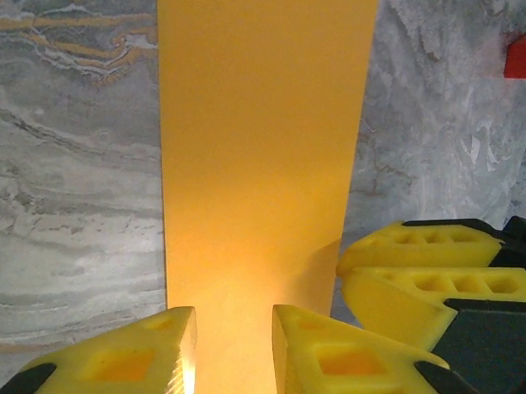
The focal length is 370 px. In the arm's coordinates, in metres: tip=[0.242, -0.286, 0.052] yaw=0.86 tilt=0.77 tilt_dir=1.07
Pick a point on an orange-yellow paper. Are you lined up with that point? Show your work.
Orange-yellow paper: pixel (265, 38)
Going straight down, the gripper lands at: (149, 268)
Error right in the image: about 0.051 m
Error up in the image: about 0.072 m
Image right, in the arm's axes = (cos(yaw), sin(yaw)) = (cos(0.86), sin(0.86)) = (0.652, 0.758)
Image up, in the arm's axes = (-sin(yaw), cos(yaw)) = (-0.758, 0.652)
Move = error right * image right + error up * image up = 0.051 * (0.652, 0.758) + 0.072 * (-0.758, 0.652) = (-0.021, 0.086) m
Target = tip + move = (0.242, -0.286) + (-0.021, 0.086) = (0.221, -0.200) m
Length of the move = sqrt((-0.021)^2 + 0.086^2) = 0.089 m
Lined up (within 0.02 m)? 0.089 >= 0.02, so no
